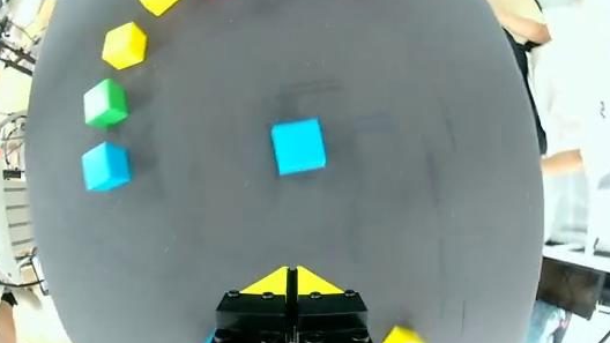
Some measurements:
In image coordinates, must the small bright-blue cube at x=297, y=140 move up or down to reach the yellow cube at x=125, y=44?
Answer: Up
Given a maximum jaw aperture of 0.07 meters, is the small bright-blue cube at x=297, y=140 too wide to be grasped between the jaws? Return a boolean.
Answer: False
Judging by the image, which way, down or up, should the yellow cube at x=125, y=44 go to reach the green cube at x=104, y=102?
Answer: Down
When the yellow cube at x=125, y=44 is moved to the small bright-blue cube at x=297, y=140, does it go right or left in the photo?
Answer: Right
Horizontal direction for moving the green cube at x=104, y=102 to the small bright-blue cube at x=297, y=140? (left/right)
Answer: Right
